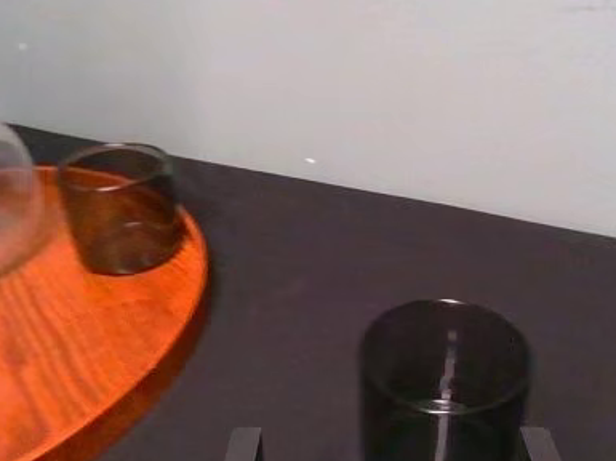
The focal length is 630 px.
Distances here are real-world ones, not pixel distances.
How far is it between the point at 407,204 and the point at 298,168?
104 mm

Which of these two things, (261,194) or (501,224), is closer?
(501,224)

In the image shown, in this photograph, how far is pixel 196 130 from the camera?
21.72 inches

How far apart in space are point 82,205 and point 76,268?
5.2 centimetres

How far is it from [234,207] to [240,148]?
8.3cm

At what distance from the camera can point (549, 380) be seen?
0.952 ft

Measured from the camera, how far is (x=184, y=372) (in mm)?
314

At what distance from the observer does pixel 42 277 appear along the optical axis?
0.396m

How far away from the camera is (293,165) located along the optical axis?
0.518m

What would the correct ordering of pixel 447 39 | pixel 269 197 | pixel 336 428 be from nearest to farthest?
pixel 336 428, pixel 447 39, pixel 269 197

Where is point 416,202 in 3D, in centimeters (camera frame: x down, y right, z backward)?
(-2.0, 8.0, -46.0)

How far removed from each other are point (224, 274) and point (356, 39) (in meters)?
0.189

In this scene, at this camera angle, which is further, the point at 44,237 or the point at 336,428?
the point at 44,237

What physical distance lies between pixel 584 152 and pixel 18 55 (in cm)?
50.9

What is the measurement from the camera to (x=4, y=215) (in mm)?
389

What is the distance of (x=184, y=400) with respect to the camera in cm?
29.7

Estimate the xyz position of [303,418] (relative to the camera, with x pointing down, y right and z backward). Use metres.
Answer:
(0.084, -0.002, -0.281)

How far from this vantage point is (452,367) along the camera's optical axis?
265mm

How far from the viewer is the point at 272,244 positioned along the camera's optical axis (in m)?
0.420

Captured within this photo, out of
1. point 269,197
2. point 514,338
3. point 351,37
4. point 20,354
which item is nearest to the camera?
point 514,338

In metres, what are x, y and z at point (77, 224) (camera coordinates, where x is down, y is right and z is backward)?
(-0.003, -0.134, -0.383)

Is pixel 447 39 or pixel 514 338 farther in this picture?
pixel 447 39

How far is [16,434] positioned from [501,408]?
210 millimetres
